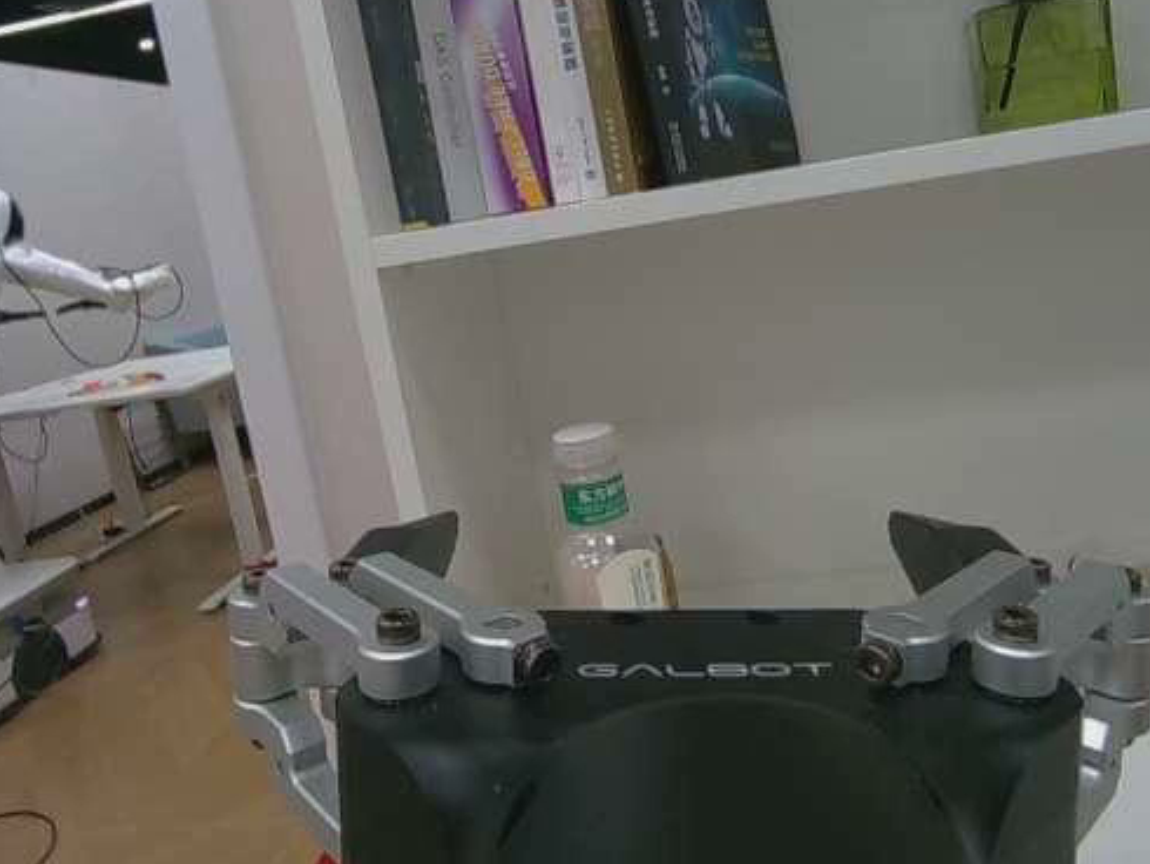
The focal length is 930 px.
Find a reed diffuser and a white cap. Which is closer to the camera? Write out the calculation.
Reed diffuser: pixel (1043, 45), depth ≈ 66.8 cm
White cap: pixel (585, 444), depth ≈ 57.4 cm
Comparison: 57.4 < 66.8
Answer: white cap
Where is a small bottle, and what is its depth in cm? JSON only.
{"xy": [611, 562], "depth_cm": 57.4}
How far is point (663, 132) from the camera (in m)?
0.562
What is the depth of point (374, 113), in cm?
58.0
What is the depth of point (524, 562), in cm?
74.6
